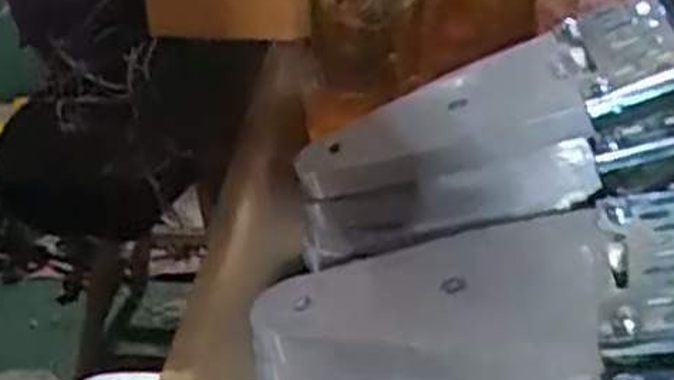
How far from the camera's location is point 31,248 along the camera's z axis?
1784 mm

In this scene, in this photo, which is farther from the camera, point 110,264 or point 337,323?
point 110,264

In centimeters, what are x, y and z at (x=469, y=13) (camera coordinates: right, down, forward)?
(6.5, -8.6, 49.0)

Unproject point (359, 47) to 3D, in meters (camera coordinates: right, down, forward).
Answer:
(0.011, -0.070, 0.497)

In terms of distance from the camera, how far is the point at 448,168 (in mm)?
381

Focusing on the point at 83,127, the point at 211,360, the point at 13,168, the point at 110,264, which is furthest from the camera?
the point at 110,264

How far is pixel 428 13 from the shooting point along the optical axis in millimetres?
478

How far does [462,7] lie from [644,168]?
0.15 m

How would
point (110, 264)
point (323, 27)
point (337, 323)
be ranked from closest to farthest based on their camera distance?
point (337, 323) → point (323, 27) → point (110, 264)

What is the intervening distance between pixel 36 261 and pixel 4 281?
6.2 centimetres

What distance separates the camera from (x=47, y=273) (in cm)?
172.4

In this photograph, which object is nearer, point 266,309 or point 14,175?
point 266,309

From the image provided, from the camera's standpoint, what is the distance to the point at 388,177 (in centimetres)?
38.0

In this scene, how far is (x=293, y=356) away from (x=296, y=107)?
20.8 centimetres

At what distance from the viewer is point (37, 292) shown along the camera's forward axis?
1.67 meters

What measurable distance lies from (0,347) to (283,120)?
4.000 feet

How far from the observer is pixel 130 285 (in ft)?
5.48

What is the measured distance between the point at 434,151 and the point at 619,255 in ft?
0.28

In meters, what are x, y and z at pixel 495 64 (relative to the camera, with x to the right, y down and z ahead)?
(0.065, -0.051, 0.409)

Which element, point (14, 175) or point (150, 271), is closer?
point (14, 175)

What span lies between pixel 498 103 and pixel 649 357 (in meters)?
0.14

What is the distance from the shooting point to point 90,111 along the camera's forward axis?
0.76 m

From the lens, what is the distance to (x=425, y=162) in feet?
1.23
